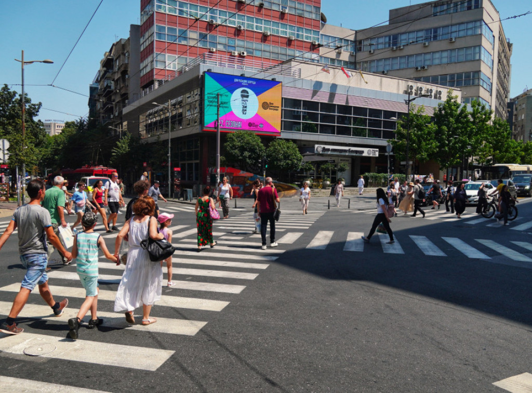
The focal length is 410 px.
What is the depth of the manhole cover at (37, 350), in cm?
425.8
